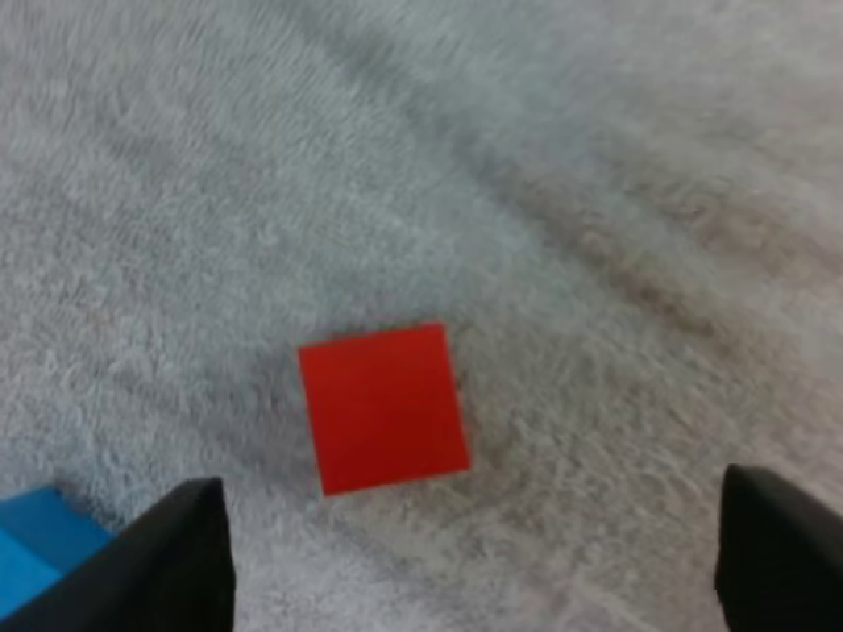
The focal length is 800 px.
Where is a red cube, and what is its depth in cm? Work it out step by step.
Pixel: (383, 410)
Endpoints: (369, 333), (398, 482)
Apparent size = √((398 - 369)² + (482 - 333)²) = 152 px
Actual size ≈ 3.9 cm
Depth = focal length × actual size / apparent size = 800 × 3.9 / 152 = 20.5 cm
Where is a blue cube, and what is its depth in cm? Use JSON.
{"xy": [40, 545], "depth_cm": 20.6}
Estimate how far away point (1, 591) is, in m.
0.197
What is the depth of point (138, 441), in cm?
23.8
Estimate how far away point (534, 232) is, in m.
0.247
